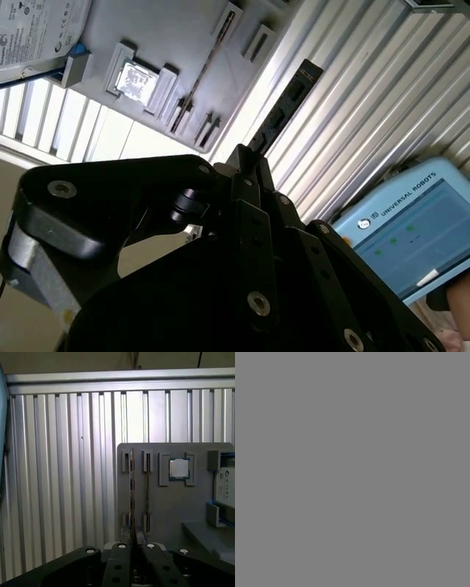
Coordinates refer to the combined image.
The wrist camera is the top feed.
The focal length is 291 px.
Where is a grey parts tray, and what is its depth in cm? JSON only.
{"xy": [177, 30], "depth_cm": 28.8}
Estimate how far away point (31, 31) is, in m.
0.209
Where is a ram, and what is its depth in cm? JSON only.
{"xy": [286, 102], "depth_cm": 13.5}
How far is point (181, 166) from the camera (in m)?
0.103
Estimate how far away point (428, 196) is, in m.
0.365
